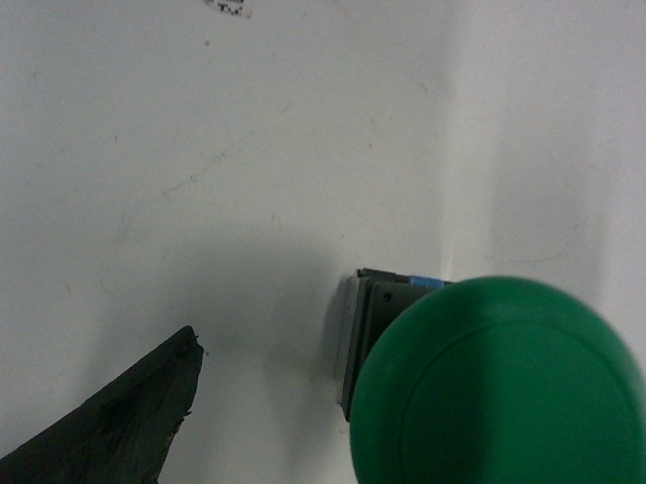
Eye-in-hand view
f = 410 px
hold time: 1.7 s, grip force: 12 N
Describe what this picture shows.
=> A round green object, possibly a button, sits in front of a dark boxy part on a scuffed pale surface, with a dark, worn gripper finger reaching in from the lower left.
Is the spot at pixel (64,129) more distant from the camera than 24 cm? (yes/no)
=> no
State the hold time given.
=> 1.7 s
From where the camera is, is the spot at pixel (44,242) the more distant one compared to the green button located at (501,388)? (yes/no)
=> yes
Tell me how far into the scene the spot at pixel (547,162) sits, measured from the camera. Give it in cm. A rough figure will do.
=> Estimated at 13 cm.
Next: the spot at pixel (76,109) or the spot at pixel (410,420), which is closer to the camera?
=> That would be the spot at pixel (410,420).
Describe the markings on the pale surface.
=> It has faint scratches and small dark specks scattered across it.
